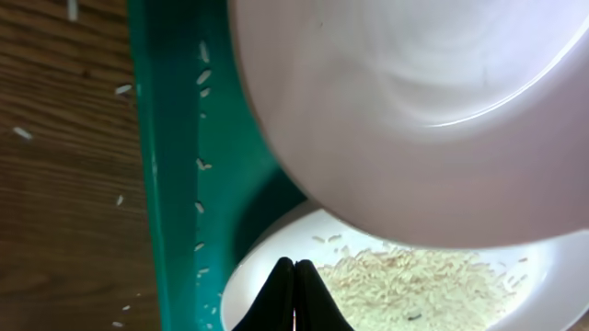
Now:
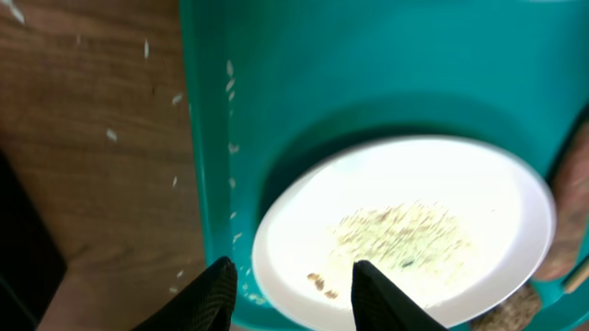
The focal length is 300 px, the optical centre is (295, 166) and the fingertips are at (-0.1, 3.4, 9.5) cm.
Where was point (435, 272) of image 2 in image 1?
[443, 325]
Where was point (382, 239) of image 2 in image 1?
[388, 287]
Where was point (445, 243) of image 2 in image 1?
[462, 293]
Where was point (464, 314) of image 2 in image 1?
out of view
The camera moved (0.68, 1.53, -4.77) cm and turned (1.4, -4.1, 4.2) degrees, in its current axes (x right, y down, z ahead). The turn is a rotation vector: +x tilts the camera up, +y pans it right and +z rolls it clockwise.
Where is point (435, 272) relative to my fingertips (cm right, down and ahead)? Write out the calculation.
In image 1: (443, 325)
Lens distortion: small
Corrected for the turn = (443, 325) rotated by (-1.4, 4.1, -4.2) degrees = (485, 329)
Disparity in y = 329 - 272 = 57 px
Pixels from centre = 329 - 166 = 163 px
Depth = (focal length × move down - pixels from centre × move ahead) / disparity = (300 × 1.53 - 163 × (-4.77)) / 57 = (459 - (-777.51)) / 57 = 1236.51 / 57 = 21.7 cm
Right of the camera ≈ 10.3 cm
Down from the camera ≈ 7.8 cm
From the fingertips = (right, down, depth) - fingertips = (10.3, 7.8, 21.7) - (-0.1, 3.4, 9.5) = (10.4, 4.4, 12.2) cm
Between the fingers? no
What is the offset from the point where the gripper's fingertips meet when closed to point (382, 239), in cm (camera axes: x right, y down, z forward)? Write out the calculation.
In image 1: (388, 287)
Lens distortion: small
Corrected for the turn = (388, 287) rotated by (-1.4, 4.1, -4.2) degrees = (422, 291)
Disparity in y = 291 - 239 = 52 px
Pixels from centre = 291 - 166 = 125 px
Depth = (focal length × move down - pixels from centre × move ahead) / disparity = (300 × 1.53 - 125 × (-4.77)) / 52 = (459 - (-596.25)) / 52 = 1055.25 / 52 = 20.3 cm
Right of the camera = (x - centre x) × depth / focal length = (382 - 295) × 20.3 / 300 = 5.9 cm
Down from the camera = (y - centre y) × depth / focal length = (239 - 166) × 20.3 / 300 = 4.9 cm
From the fingertips = (right, down, depth) - fingertips = (5.9, 4.9, 20.3) - (-0.1, 3.4, 9.5) = (6.0, 1.5, 10.8) cm
Between the fingers? no
